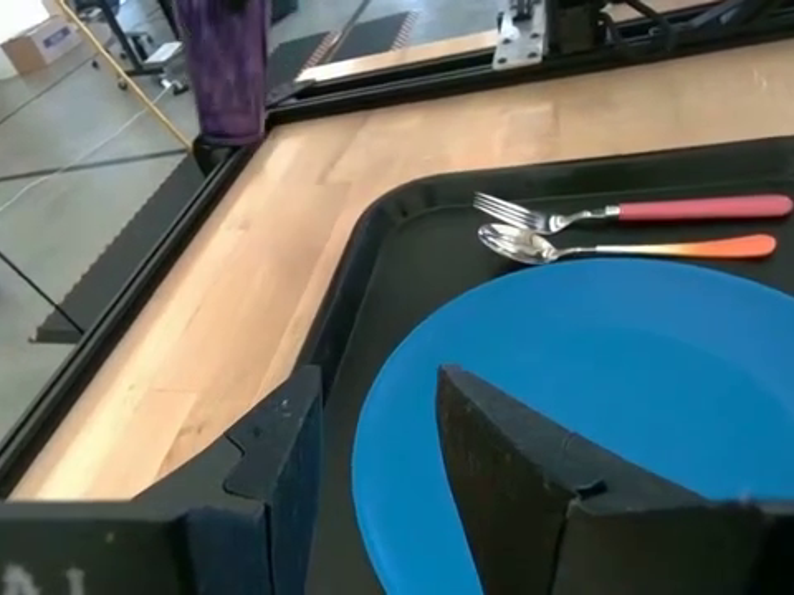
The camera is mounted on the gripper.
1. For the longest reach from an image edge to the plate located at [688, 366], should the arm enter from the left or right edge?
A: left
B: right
A
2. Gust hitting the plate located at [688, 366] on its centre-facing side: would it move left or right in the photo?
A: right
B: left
A
